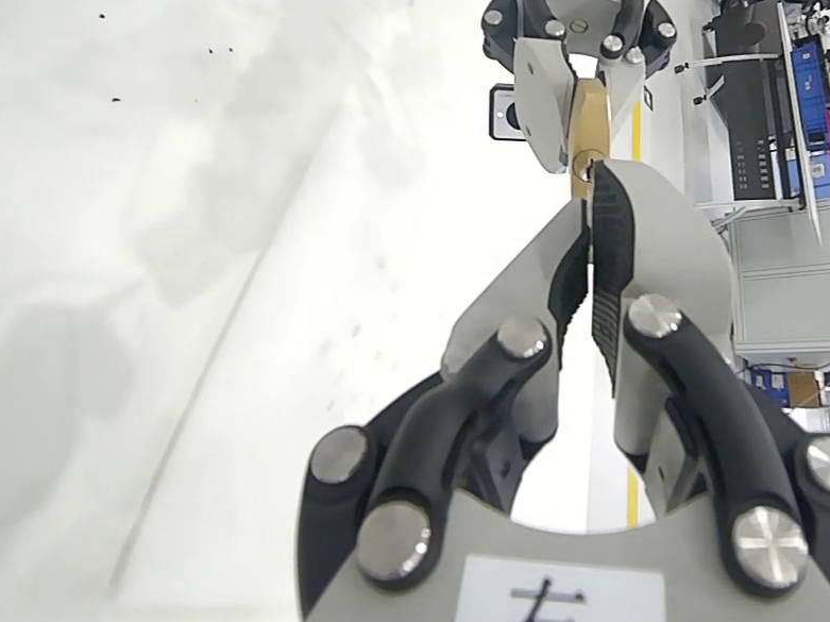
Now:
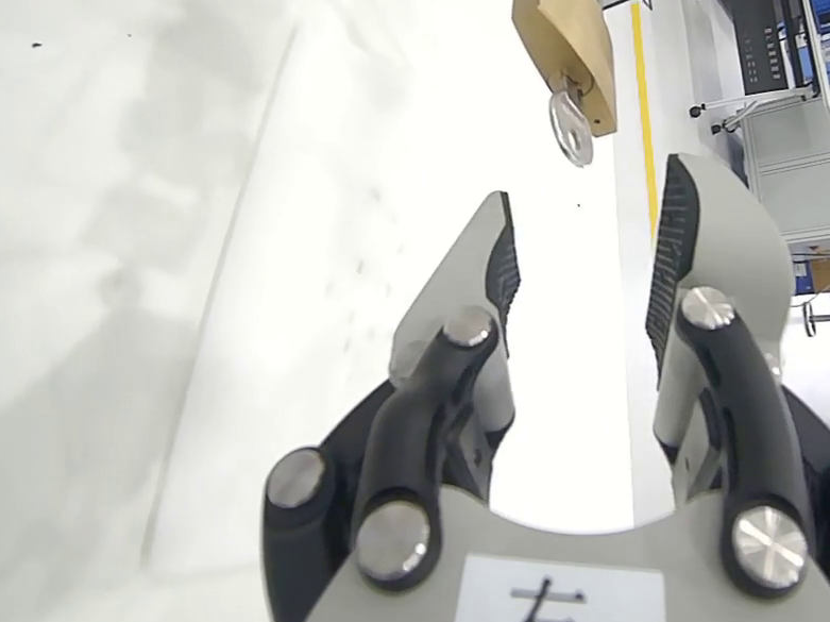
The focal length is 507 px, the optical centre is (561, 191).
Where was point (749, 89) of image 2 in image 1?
[739, 195]
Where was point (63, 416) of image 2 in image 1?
[70, 434]
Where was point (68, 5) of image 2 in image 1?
[148, 70]
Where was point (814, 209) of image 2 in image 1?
[795, 321]
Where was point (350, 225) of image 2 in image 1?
[353, 290]
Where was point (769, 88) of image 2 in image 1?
[758, 196]
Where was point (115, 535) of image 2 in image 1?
[93, 555]
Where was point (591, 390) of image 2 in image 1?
[554, 479]
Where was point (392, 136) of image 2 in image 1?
[403, 213]
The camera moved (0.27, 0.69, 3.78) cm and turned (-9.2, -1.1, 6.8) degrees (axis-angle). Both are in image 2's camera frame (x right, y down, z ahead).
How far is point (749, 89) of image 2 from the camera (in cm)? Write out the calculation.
In image 1: (739, 195)
Lens distortion: small
With the camera's turn undone = (739, 195) rotated by (9.2, 1.1, -6.8) degrees = (747, 91)
Shift in x = 747 − 749 = -2 px, too small to triangulate
Estimated depth ≈ 291.5 cm
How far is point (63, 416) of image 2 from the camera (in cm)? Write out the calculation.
In image 1: (70, 434)
Lens distortion: too large to triangulate
Estimated depth ≈ 19.4 cm
